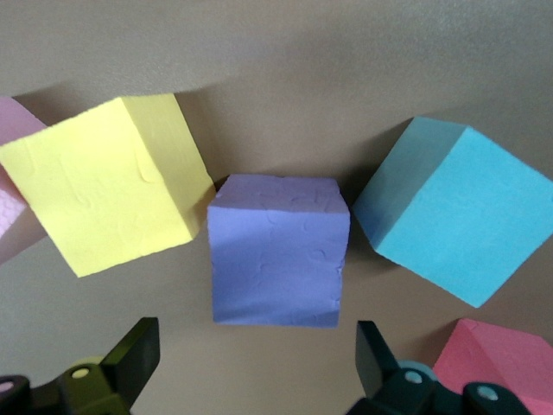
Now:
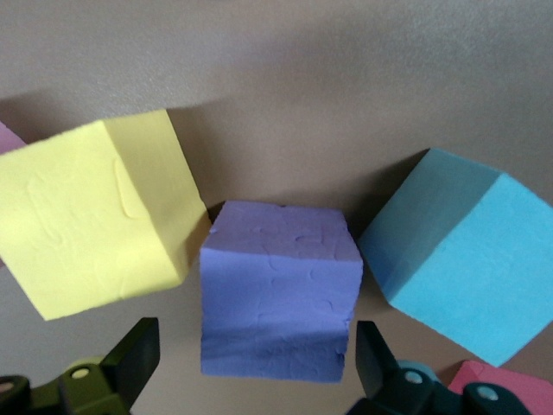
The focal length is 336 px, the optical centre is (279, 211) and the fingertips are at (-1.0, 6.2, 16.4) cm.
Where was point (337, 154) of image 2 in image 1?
[329, 127]
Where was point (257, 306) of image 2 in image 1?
[259, 258]
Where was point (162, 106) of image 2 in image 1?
[170, 91]
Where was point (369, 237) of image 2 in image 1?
[361, 200]
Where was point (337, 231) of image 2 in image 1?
[329, 193]
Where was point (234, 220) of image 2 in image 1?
[237, 188]
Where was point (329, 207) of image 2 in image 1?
[324, 177]
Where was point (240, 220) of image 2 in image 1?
[243, 187]
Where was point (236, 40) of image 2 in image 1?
[233, 28]
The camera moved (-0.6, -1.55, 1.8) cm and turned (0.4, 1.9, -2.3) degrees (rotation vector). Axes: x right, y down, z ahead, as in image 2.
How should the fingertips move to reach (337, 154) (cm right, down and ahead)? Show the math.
Match in image 1: (329, 127)
Lens distortion: small
Without the rotation = (329, 127) rotated by (-0.4, -1.9, 2.3) degrees = (321, 132)
Disparity in y = 132 − 154 = -22 px
Pixels from centre = 132 − 211 = -79 px
Depth = (focal length × move down − pixels from centre × move ahead) ÷ disparity = (336 × (-1.55) − (-79) × 1.8) ÷ (-22) = (-520.8 − (-142.2)) ÷ (-22) = -378.6 ÷ (-22) = 17.2 cm
Right of the camera = (x − centre x) × depth ÷ focal length = (337 − 279) × 17.2 ÷ 336 = 3.0 cm
Down from the camera = (y − centre y) × depth ÷ focal length = (154 − 211) × 17.2 ÷ 336 = -2.9 cm
From the fingertips = (right, down, depth) − fingertips = (3.0, -2.9, 17.2) − (-1.0, 6.2, 16.4) = (4.0, -9.1, 0.8) cm
Would the fingertips close on that exact spot? no
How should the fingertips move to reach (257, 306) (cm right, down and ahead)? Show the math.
Match in image 1: (259, 258)
Lens distortion: small
Without the rotation = (259, 258) rotated by (-0.4, -1.9, 2.3) degrees = (246, 259)
Disparity in y = 259 − 306 = -47 px
Pixels from centre = 259 − 211 = 48 px
Depth = (focal length × move down − pixels from centre × move ahead) ÷ disparity = (336 × (-1.55) − 48 × 1.8) ÷ (-47) = (-520.8 − 86.4) ÷ (-47) = -607.2 ÷ (-47) = 12.9 cm
Right of the camera = (x − centre x) × depth ÷ focal length = (257 − 279) × 12.9 ÷ 336 = -0.8 cm
Down from the camera = (y − centre y) × depth ÷ focal length = (306 − 211) × 12.9 ÷ 336 = 3.6 cm
From the fingertips = (right, down, depth) − fingertips = (-0.8, 3.6, 12.9) − (-1.0, 6.2, 16.4) = (0.2, -2.6, -3.5) cm
Would the fingertips close on that exact spot? no
